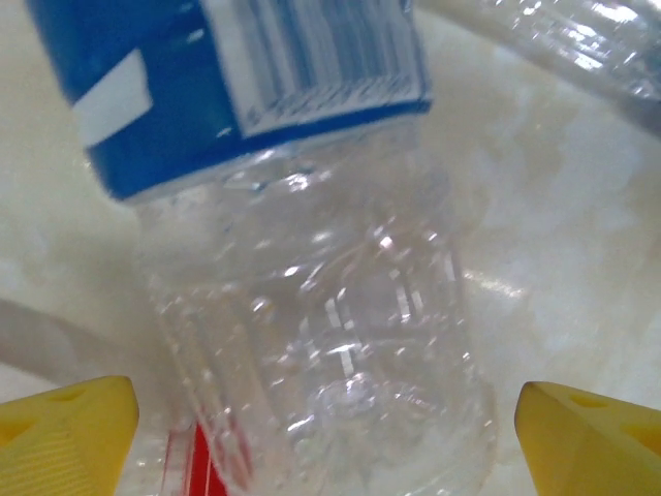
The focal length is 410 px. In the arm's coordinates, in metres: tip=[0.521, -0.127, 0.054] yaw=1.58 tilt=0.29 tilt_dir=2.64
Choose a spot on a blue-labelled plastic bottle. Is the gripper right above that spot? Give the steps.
Blue-labelled plastic bottle: pixel (310, 310)
Where the gripper would land: (312, 344)
Offset right in the image ≈ 0.000 m
Offset up in the image ≈ 0.011 m
Image right, in the arm's axes = (cos(yaw), sin(yaw)) = (cos(1.58), sin(1.58)) = (-0.009, 1.000)
Image up, in the arm's axes = (-sin(yaw), cos(yaw)) = (-1.000, -0.009)
Move = offset right * image right + offset up * image up = 0.000 * (-0.009, 1.000) + 0.011 * (-1.000, -0.009) = (-0.011, 0.000) m
New position = tip + move = (0.521, -0.127) + (-0.011, 0.000) = (0.510, -0.127) m
Length of the move = sqrt((-0.011)^2 + 0.000^2) = 0.011 m
Lined up (within 0.02 m)? 0.011 < 0.02, so yes
